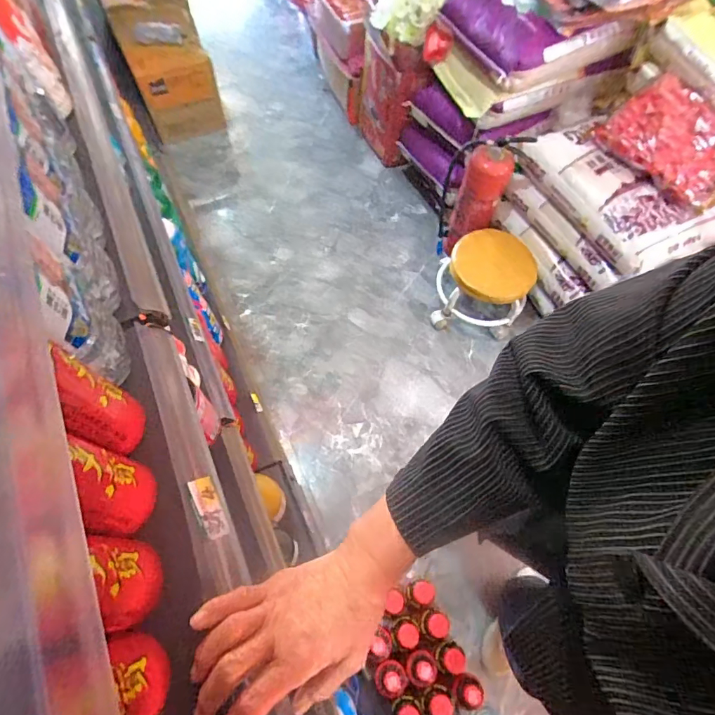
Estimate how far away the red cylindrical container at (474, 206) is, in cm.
137.7
